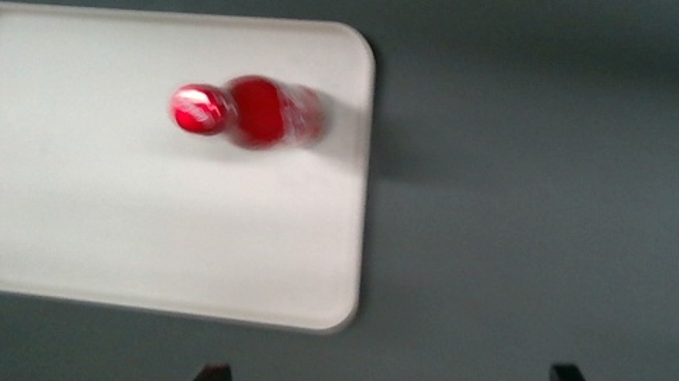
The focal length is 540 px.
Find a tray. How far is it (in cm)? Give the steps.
Position in the image: (104, 217)
Edges: (154, 310), (172, 15)
Size in the image = √((172 − 154)² + (310 − 15)²) = 296 px
True size ≈ 26.9 cm
Depth = focal length × true size ÷ size in the image = 540 × 26.9 ÷ 296 = 49.1 cm
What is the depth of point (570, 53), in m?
0.444
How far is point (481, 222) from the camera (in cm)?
46.2
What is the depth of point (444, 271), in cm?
46.8
